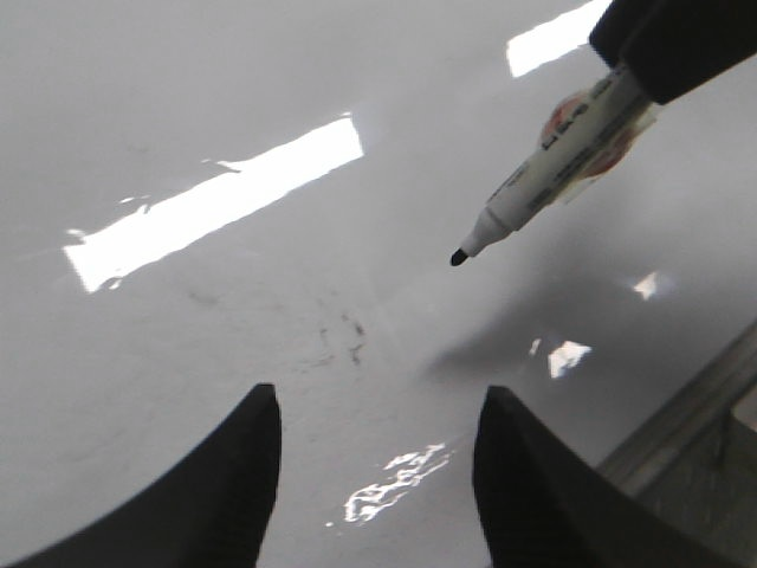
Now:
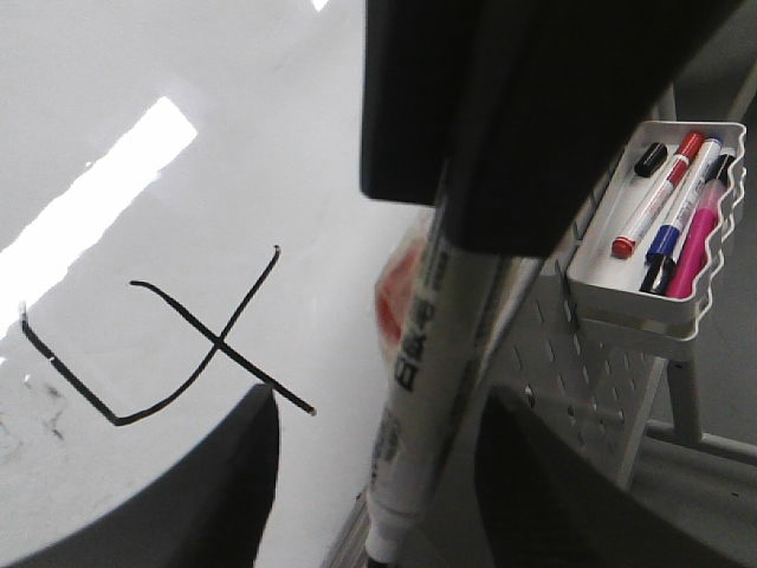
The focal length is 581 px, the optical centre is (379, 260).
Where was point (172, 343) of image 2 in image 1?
[439, 329]
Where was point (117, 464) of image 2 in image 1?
[383, 401]
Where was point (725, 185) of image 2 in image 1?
out of view
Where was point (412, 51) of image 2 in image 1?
moved
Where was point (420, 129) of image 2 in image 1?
moved
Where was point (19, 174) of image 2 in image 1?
[371, 166]
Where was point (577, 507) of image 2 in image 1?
on the gripper
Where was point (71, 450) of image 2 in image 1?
[357, 377]
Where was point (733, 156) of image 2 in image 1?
out of view
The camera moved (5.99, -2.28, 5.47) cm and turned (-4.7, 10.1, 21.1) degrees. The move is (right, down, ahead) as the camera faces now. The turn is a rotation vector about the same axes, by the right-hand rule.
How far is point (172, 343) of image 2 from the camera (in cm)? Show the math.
Same point in image 1: (439, 329)
Lens distortion: small
Without the rotation = (439, 329) rotated by (4.7, -10.1, -21.1) degrees = (350, 274)
Parallax in x = 350 - 172 = 178 px
Pixels from centre = 350 - 379 = -29 px
Depth = (focal length * move right - pixels from centre * move ahead) / parallax = (581 * 5.99 - (-29) * 5.47) / 178 = (3480.19 - (-158.63)) / 178 = 3638.82 / 178 = 20.4 cm
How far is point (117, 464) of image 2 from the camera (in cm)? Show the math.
Same point in image 1: (383, 401)
Lens distortion: small
Without the rotation = (383, 401) rotated by (4.7, -10.1, -21.1) degrees = (324, 361)
Parallax in x = 324 - 117 = 207 px
Pixels from centre = 324 - 379 = -55 px
Depth = (focal length * move right - pixels from centre * move ahead) / parallax = (581 * 5.99 - (-55) * 5.47) / 207 = (3480.19 - (-300.85)) / 207 = 3781.04 / 207 = 18.3 cm
